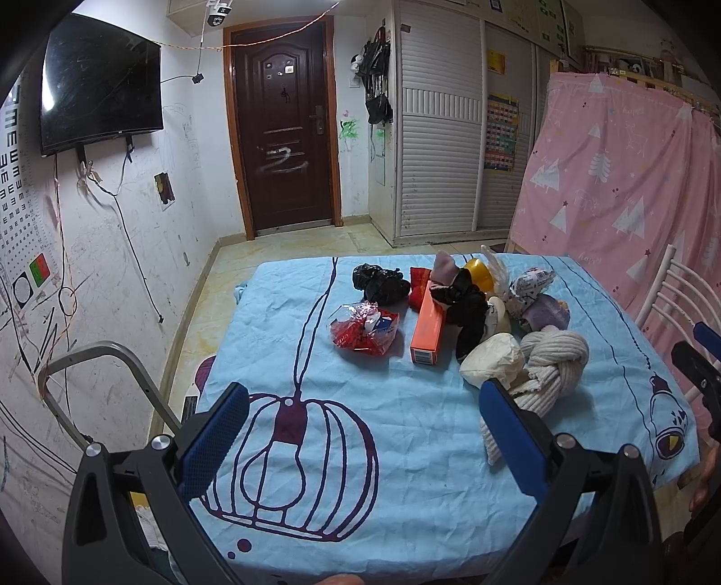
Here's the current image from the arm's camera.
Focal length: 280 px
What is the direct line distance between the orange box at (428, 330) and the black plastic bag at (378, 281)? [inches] 3.3in
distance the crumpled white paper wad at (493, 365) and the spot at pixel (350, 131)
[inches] 94.8in
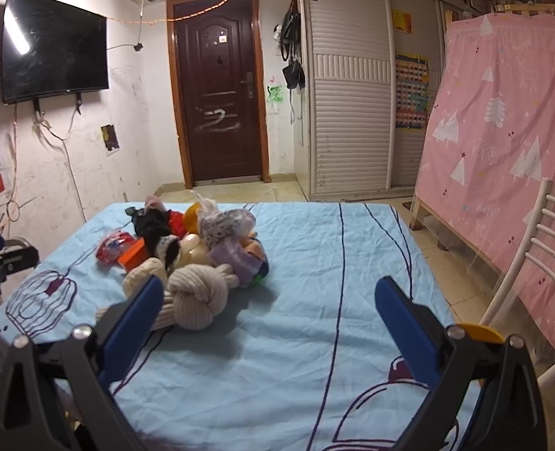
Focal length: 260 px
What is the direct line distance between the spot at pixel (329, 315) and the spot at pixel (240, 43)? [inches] 101.1in
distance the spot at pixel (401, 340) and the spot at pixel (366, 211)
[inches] 13.8in
